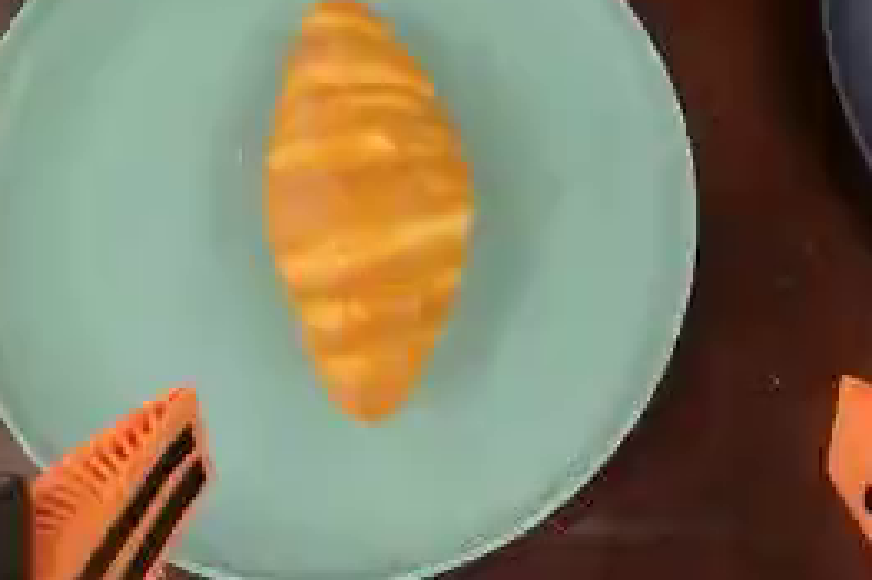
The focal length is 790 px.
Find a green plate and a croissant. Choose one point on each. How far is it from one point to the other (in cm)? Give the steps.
Green plate: at (107, 233), depth ≈ 27.6 cm
Croissant: at (366, 164), depth ≈ 24.2 cm
Offset in the image plane ≈ 10.0 cm
Depth offset = 27.6 - 24.2 = 3.4 cm
Total distance = sqrt(offset in the image plane^2 + depth offset^2) = sqrt(10.0^2 + 3.4^2) = 10.6 cm
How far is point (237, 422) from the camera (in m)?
0.274
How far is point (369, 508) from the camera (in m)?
0.272
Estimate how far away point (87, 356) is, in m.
0.272
